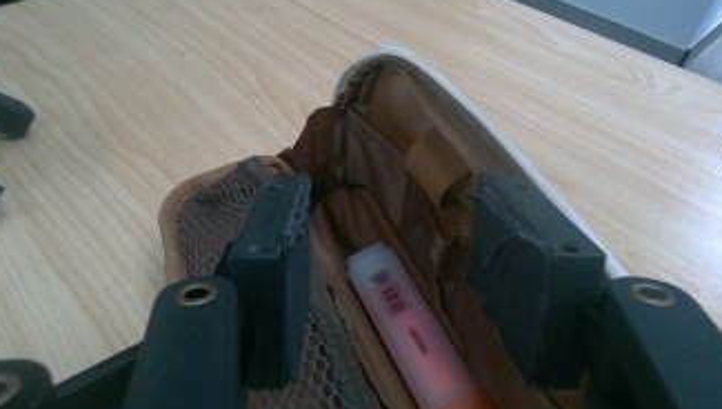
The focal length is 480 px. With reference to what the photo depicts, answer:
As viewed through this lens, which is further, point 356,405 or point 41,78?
point 41,78

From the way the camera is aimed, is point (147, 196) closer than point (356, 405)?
No

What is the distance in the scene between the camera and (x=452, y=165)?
16.3 cm

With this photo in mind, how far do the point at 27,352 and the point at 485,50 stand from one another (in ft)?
1.212

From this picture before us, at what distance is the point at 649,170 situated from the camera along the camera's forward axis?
308mm

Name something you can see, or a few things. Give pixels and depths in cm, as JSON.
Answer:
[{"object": "marker", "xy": [427, 345], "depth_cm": 20.1}, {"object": "open case", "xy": [405, 145], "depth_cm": 19.4}]

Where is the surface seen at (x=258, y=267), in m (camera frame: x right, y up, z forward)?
(-0.016, -0.010, 0.073)

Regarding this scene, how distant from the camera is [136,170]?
0.957 ft

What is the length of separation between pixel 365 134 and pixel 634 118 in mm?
227

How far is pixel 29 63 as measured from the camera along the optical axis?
1.200ft

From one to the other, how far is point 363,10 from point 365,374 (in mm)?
371

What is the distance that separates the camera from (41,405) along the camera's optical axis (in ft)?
0.179

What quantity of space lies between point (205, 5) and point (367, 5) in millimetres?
151

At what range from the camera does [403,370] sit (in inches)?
7.87

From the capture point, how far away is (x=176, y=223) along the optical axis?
8.27 inches

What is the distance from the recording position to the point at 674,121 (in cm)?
34.3

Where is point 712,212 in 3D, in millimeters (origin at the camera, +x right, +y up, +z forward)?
(206, -4, 285)

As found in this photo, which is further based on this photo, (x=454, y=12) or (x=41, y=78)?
(x=454, y=12)
